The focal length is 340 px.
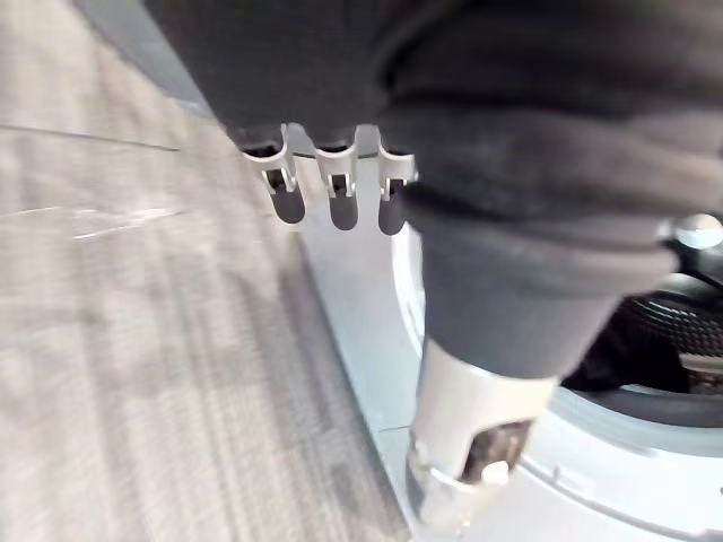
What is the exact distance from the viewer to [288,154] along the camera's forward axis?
121 mm

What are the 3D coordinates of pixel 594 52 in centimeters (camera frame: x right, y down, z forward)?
(2.3, -2.4, 3.5)

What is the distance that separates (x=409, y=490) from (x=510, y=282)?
0.062 meters

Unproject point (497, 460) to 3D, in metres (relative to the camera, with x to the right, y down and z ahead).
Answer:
(0.025, 0.036, 0.068)

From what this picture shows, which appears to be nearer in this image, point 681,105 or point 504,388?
point 681,105

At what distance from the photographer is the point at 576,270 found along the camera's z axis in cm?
4.6

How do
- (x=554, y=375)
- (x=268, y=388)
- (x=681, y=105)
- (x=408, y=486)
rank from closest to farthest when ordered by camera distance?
(x=681, y=105) → (x=554, y=375) → (x=408, y=486) → (x=268, y=388)

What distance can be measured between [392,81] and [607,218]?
0.113 ft

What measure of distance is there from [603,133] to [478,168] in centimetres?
1.4

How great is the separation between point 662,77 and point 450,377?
51 mm

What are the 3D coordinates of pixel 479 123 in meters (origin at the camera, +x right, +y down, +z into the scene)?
(0.014, -0.020, 0.043)

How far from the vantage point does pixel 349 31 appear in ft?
0.152

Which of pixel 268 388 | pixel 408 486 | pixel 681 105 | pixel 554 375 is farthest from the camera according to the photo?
pixel 268 388

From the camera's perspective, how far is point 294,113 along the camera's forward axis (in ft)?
0.205

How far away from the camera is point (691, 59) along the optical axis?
0.034 m

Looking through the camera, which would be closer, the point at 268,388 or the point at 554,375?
the point at 554,375

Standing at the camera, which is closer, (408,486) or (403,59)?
(403,59)

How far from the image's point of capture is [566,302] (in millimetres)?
49

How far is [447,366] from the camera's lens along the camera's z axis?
0.205 feet

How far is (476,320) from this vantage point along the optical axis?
0.182ft

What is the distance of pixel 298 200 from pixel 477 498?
0.121m

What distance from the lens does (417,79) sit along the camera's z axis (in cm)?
4.5
